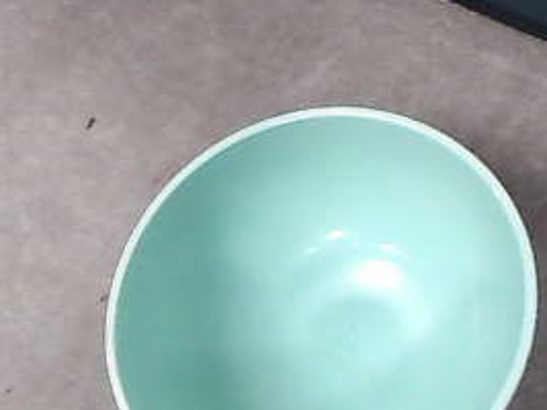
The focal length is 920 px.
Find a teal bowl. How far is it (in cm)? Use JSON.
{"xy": [322, 314], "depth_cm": 30.1}
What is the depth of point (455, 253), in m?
0.274
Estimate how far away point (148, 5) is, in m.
0.379
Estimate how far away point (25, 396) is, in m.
0.342
